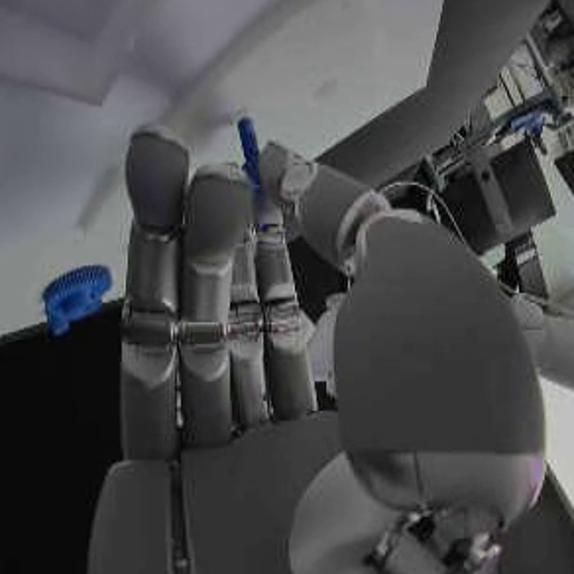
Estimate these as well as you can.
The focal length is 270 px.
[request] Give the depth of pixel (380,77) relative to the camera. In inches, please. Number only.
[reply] 6.0
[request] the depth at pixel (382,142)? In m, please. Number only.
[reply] 0.302
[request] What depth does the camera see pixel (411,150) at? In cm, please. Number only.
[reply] 41.0
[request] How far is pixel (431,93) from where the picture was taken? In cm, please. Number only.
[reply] 21.8
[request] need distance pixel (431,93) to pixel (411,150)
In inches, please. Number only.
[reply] 8.2
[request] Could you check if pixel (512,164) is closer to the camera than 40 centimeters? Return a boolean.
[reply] False
